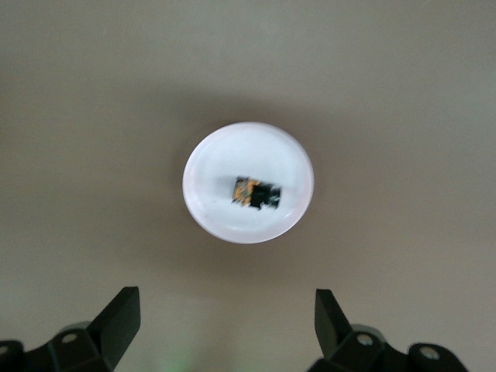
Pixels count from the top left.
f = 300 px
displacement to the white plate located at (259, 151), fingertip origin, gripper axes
Right by 1.0 in; up by 3.1 in; forward by 10.7 in.
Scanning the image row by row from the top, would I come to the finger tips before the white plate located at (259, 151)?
No.
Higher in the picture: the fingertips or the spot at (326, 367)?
The fingertips.
